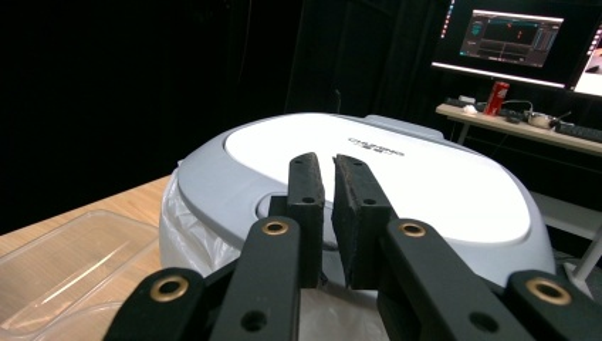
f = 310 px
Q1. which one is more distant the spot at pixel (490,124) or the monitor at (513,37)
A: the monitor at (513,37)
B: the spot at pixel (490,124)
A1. A: the monitor at (513,37)

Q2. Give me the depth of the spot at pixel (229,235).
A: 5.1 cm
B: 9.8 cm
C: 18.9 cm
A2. B: 9.8 cm

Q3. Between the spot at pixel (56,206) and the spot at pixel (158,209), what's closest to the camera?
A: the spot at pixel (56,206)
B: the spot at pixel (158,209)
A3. B: the spot at pixel (158,209)

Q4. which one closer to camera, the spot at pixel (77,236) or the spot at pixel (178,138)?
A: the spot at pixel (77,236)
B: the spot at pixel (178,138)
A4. A: the spot at pixel (77,236)

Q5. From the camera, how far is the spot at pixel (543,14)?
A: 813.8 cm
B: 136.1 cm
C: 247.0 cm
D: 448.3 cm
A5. B: 136.1 cm

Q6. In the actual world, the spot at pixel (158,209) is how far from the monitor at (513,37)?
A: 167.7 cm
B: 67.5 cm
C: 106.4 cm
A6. A: 167.7 cm

